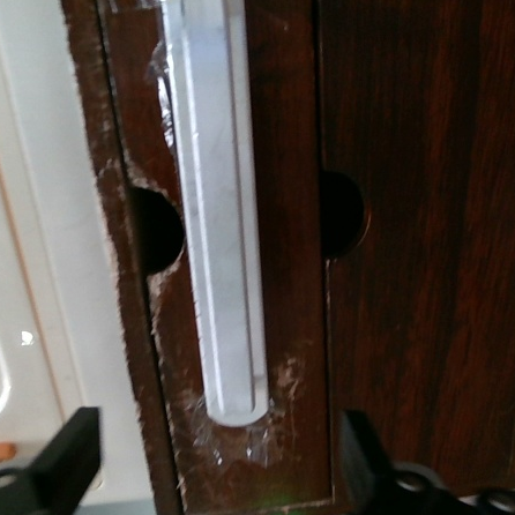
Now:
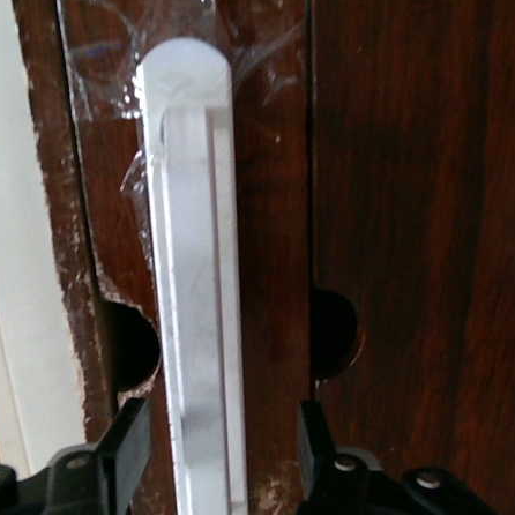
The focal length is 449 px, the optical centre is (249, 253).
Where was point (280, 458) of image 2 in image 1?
[295, 338]
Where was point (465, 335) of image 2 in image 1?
[464, 216]
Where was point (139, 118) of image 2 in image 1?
[158, 7]
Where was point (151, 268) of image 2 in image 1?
[174, 152]
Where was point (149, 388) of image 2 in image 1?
[175, 269]
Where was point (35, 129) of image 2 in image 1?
[65, 22]
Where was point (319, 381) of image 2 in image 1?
[329, 261]
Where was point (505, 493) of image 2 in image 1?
[503, 370]
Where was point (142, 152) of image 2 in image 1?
[162, 42]
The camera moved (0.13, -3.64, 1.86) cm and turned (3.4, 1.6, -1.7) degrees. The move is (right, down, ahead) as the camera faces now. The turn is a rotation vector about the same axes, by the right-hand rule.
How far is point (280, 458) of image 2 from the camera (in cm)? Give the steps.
Match in image 1: (295, 338)
Lens distortion: small
With the camera's turn undone = (295, 338) rotated by (-3.4, -1.6, 1.7) degrees = (280, 367)
Disparity in y = 367 − 458 = -91 px
Pixels from centre = 367 − 253 = 114 px
Depth = (focal length × move down − pixels from centre × move ahead) / disparity = (449 × (-3.64) − 114 × 1.86) / (-91) = (-1634.36 − 212.04) / (-91) = -1846.4 / (-91) = 20.3 cm
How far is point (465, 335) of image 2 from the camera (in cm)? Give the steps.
Match in image 1: (464, 216)
Lens distortion: small
With the camera's turn undone = (464, 216) rotated by (-3.4, -1.6, 1.7) degrees = (449, 249)
Disparity in y = 249 − 335 = -86 px
Pixels from centre = 249 − 253 = -4 px
Depth = (focal length × move down − pixels from centre × move ahead) / disparity = (449 × (-3.64) − (-4) × 1.86) / (-86) = (-1634.36 − (-7.44)) / (-86) = -1626.92 / (-86) = 18.9 cm
